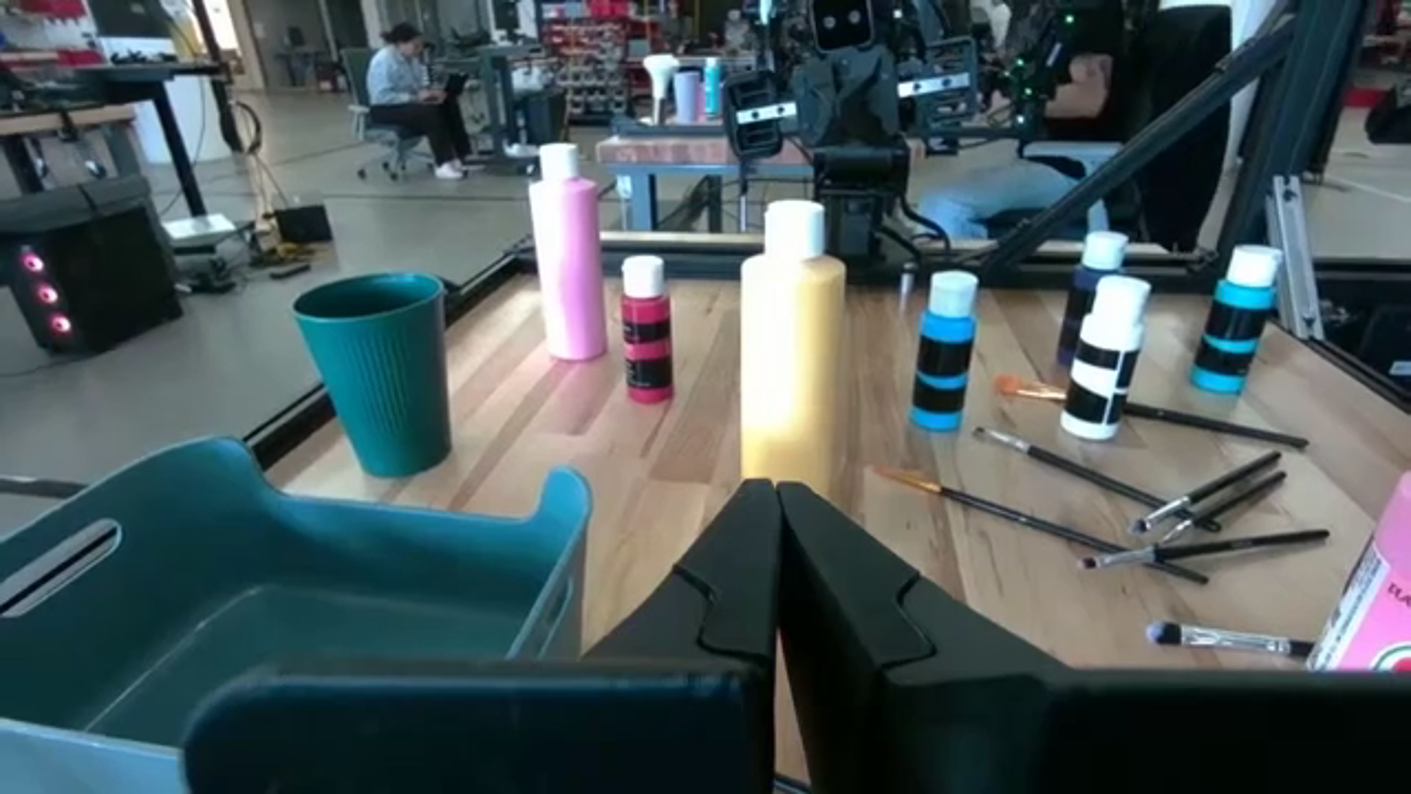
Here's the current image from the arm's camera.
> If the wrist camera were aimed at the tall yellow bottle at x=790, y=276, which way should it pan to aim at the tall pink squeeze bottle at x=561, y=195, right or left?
left
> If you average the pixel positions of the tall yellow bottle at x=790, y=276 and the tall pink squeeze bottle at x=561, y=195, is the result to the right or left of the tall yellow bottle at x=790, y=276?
left
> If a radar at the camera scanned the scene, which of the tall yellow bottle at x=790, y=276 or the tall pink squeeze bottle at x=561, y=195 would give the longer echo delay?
the tall pink squeeze bottle
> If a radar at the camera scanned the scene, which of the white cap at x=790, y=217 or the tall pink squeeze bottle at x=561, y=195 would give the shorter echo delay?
the white cap
